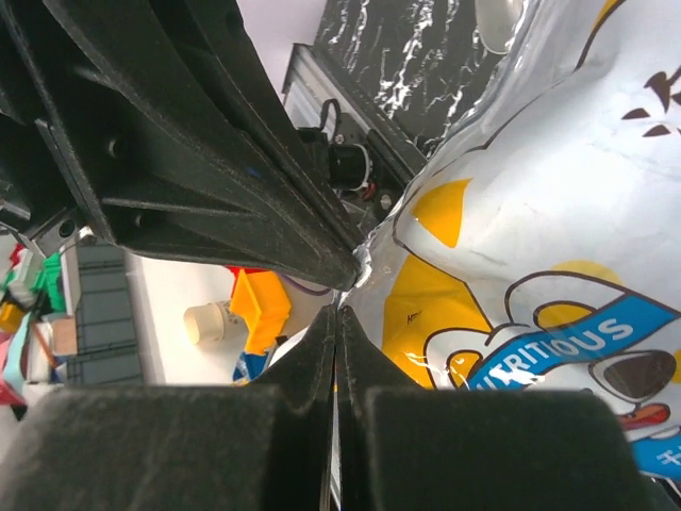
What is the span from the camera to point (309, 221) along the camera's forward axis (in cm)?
12.0

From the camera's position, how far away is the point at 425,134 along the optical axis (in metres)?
0.496

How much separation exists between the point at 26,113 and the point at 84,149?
0.014m

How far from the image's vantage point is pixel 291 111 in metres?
0.803

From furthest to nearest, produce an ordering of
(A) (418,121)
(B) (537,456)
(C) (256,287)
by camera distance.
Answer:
1. (C) (256,287)
2. (A) (418,121)
3. (B) (537,456)

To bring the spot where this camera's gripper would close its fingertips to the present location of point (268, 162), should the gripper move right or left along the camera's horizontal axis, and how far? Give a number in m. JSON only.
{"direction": "left", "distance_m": 0.018}

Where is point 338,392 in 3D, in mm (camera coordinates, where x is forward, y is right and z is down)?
(78, 0, 25)

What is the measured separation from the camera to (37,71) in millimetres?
89

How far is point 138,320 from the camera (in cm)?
248.4

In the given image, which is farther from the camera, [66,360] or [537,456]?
[66,360]

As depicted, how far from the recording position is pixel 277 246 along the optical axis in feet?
0.428

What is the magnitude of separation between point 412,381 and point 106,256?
2980 millimetres

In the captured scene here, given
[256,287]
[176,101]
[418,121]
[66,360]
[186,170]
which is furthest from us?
[66,360]

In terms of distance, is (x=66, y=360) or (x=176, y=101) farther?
(x=66, y=360)

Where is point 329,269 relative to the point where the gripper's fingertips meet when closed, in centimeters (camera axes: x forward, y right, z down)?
(-1.9, -0.2, -1.7)

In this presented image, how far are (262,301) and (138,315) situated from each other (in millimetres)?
1961

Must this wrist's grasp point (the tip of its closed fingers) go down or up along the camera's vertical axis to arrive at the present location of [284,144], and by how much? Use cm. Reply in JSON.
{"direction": "up", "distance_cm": 5.3}

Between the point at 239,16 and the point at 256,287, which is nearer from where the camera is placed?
the point at 239,16

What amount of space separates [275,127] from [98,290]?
2.807 m

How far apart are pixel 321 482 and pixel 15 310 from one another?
3.085 m

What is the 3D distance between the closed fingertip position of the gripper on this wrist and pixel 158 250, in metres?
0.064

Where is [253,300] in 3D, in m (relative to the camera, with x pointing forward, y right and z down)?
(0.863, -0.180, 0.084)

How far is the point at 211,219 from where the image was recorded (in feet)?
0.435

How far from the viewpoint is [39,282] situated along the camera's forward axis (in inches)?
96.31

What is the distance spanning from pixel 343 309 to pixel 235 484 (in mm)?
109

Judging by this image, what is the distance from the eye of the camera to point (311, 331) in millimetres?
114

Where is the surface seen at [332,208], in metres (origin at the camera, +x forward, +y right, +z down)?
(0.127, -0.003, -0.016)
